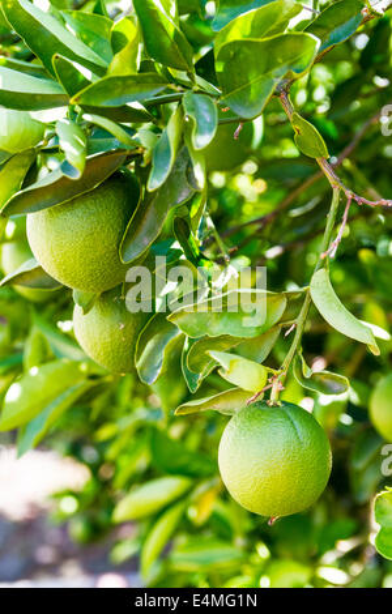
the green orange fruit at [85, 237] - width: 72 mm.
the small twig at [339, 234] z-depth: 635 mm.
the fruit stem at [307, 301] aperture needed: 3 mm.
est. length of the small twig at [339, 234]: 40 mm.
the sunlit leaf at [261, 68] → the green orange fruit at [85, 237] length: 140 mm.
